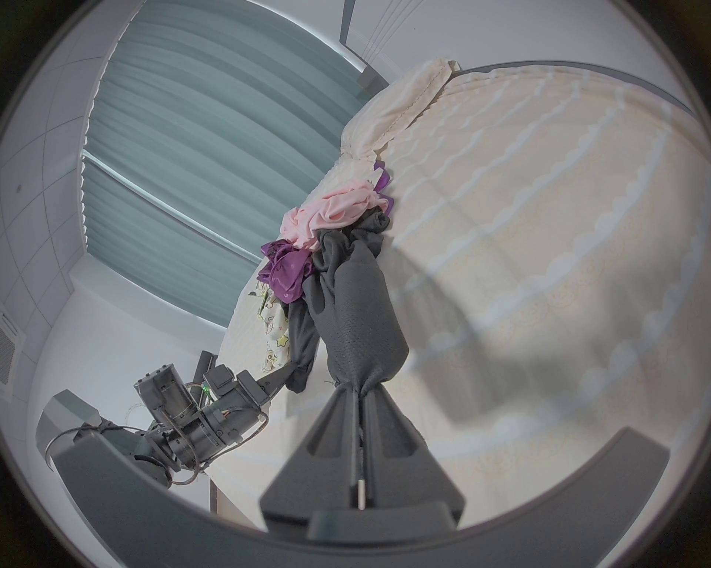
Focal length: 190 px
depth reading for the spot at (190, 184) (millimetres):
1190
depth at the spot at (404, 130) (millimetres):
434
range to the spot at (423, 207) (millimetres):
248
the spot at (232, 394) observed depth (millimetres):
200
